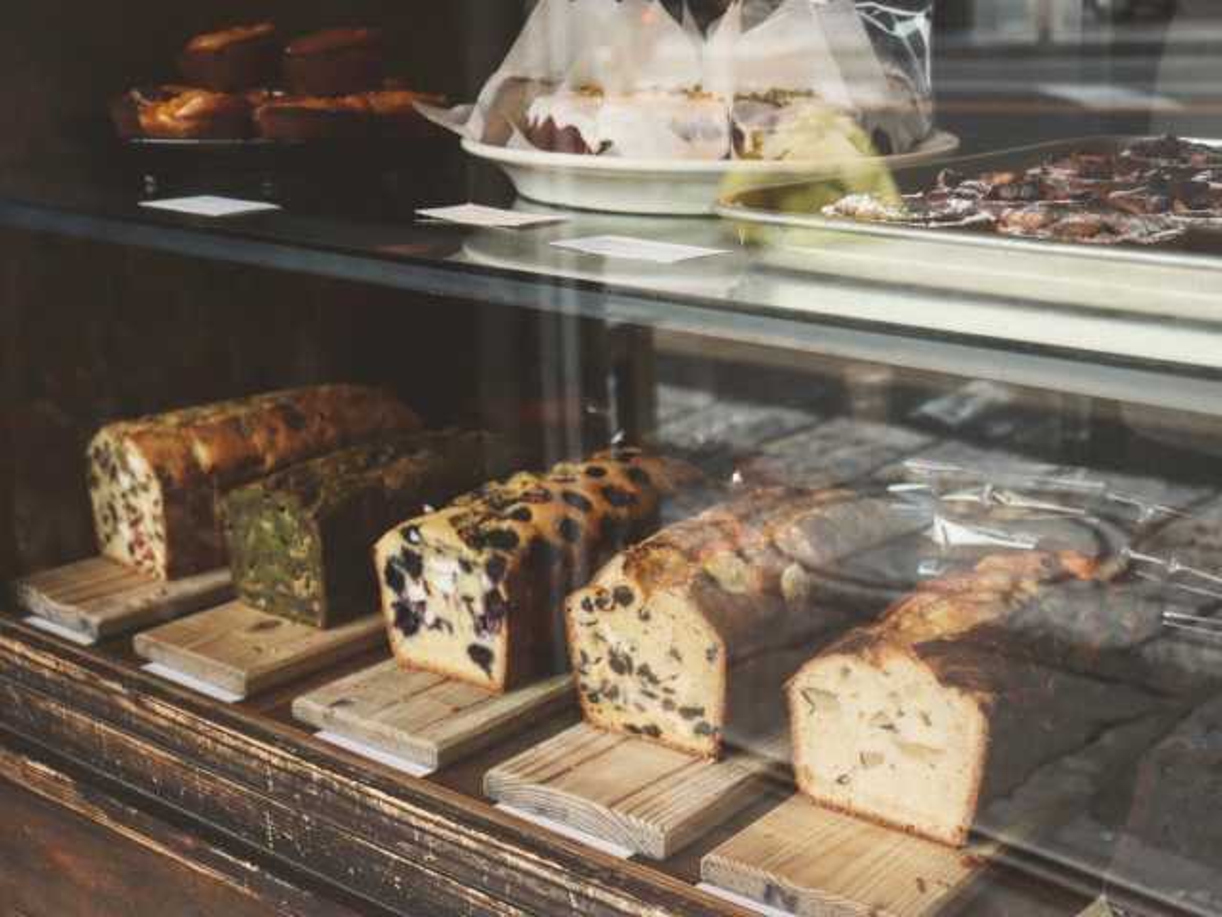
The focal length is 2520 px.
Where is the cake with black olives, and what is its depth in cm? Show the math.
Pixel: (718, 618)
Edges: (585, 717), (875, 499)
Span in pixels = sqrt((875 - 585)^2 + (717 - 499)^2) = 363 px
Real span ≈ 21.7 cm
Distance from the camera = focal length * real span / span in pixels = 2520 * 21.7 / 363 = 150.6 cm
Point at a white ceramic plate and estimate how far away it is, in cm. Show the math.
Pixel: (661, 176)
Edges: (470, 153), (955, 149)
Span in pixels = sqrt((955 - 470)^2 + (153 - 149)^2) = 485 px
Real span ≈ 27.4 cm
Distance from the camera = focal length * real span / span in pixels = 2520 * 27.4 / 485 = 142.4 cm
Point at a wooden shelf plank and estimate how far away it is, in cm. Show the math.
Pixel: (426, 711)
Edges: (293, 711), (571, 703)
Span in pixels = sqrt((571 - 293)^2 + (711 - 703)^2) = 278 px
Real span ≈ 17.3 cm
Distance from the camera = focal length * real span / span in pixels = 2520 * 17.3 / 278 = 156.8 cm
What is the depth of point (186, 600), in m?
1.765
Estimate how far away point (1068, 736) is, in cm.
139.0
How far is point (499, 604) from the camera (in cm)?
158.3
